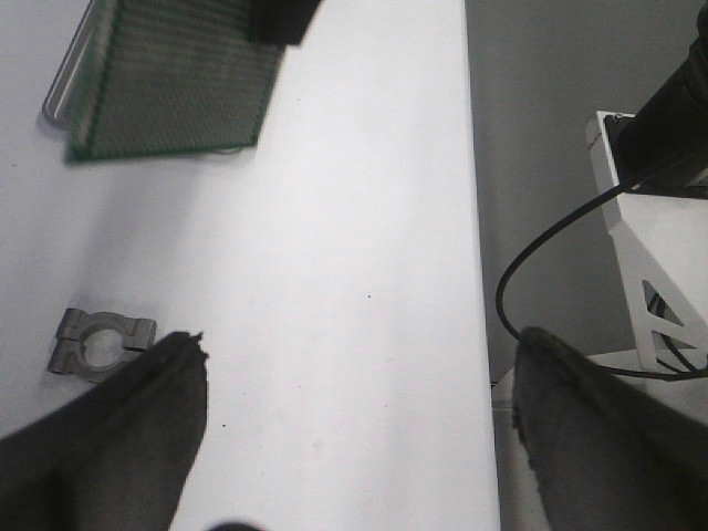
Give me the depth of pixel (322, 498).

307 mm

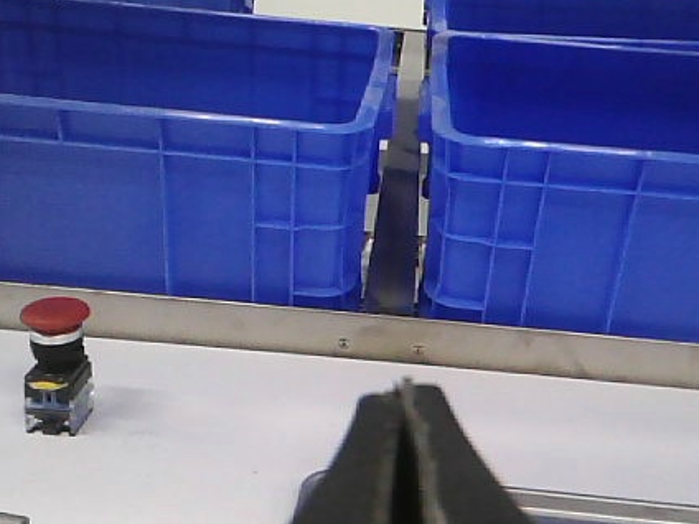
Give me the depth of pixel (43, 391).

486 mm

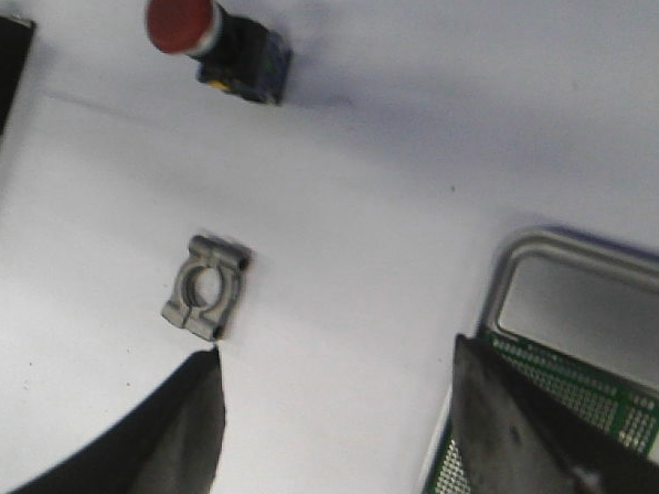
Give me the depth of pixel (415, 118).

274 mm

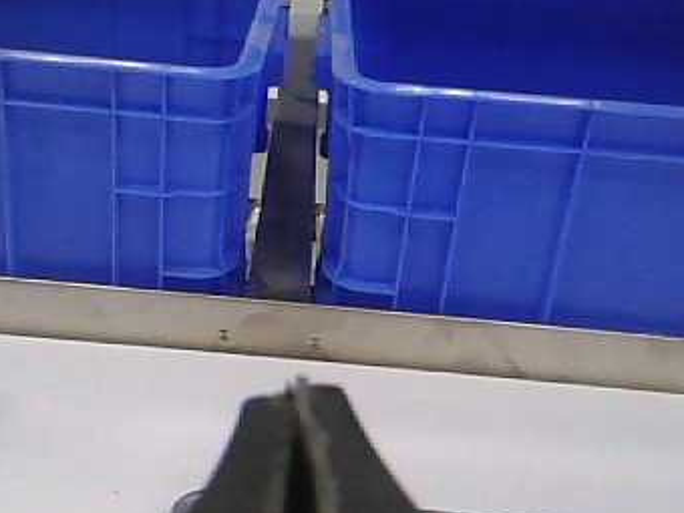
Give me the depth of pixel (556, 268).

598 mm

